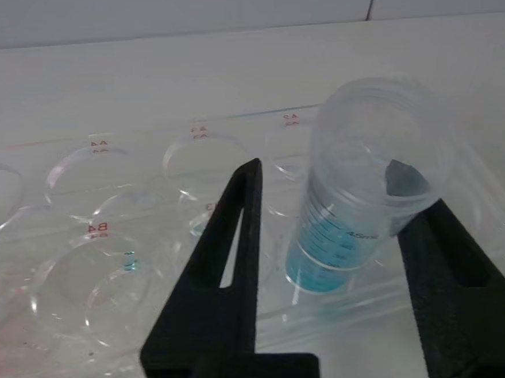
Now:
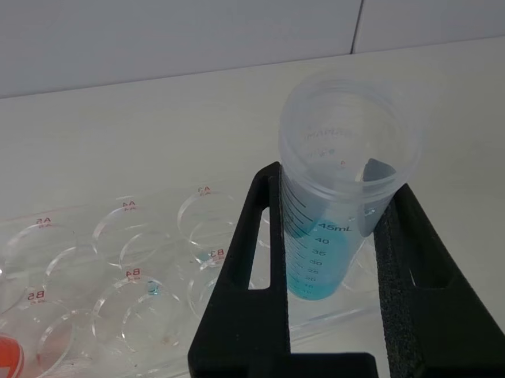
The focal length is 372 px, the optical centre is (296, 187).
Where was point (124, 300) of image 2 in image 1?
[82, 263]
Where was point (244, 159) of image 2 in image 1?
[248, 102]
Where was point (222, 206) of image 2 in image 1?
[219, 153]
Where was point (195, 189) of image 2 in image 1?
[185, 133]
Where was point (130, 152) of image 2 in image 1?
[105, 87]
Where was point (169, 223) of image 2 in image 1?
[150, 171]
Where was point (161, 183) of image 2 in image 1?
[142, 124]
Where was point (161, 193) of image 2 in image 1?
[141, 135]
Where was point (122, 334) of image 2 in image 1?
[76, 309]
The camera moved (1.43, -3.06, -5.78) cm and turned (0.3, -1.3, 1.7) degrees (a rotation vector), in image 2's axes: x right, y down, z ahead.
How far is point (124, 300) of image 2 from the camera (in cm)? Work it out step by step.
Same point in image 1: (82, 263)
Lens distortion: small
Without the rotation = (82, 263) rotated by (-0.3, 1.3, -1.7) degrees = (95, 270)
Shift in y = 270 - 300 = -30 px
Pixels from centre = 270 - 187 = 83 px
Depth = (focal length * move down - pixels from centre * move ahead) / shift = (372 * (-3.06) - 83 * (-5.78)) / (-30) = (-1138.32 - (-479.74)) / (-30) = -658.58 / (-30) = 22.0 cm
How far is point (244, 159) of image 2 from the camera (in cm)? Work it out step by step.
Same point in image 1: (248, 102)
Lens distortion: small
Without the rotation = (248, 102) rotated by (-0.3, 1.3, -1.7) degrees = (254, 106)
Shift in y = 106 - 159 = -53 px
Pixels from centre = 106 - 187 = -81 px
Depth = (focal length * move down - pixels from centre * move ahead) / shift = (372 * (-3.06) - (-81) * (-5.78)) / (-53) = (-1138.32 - 468.18) / (-53) = -1606.5 / (-53) = 30.3 cm
